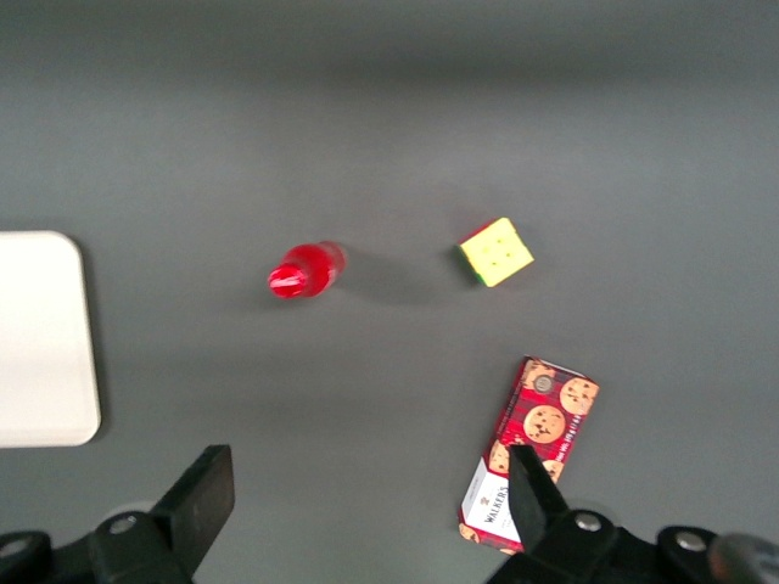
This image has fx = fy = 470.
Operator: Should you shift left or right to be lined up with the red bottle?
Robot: left
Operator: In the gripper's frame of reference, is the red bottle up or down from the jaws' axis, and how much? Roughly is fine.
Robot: 41 mm up
